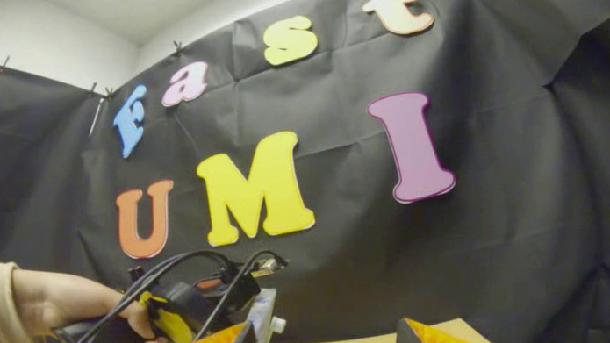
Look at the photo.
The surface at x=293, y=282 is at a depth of 26 in.
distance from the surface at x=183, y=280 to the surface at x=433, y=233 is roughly 29 in
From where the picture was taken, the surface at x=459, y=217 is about 22 in away.
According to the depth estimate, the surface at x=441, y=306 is 21 in from the camera.
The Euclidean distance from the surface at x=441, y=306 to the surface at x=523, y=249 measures 10 in.
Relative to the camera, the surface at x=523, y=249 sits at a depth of 19 in.
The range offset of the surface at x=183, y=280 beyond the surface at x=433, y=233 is 7 in.
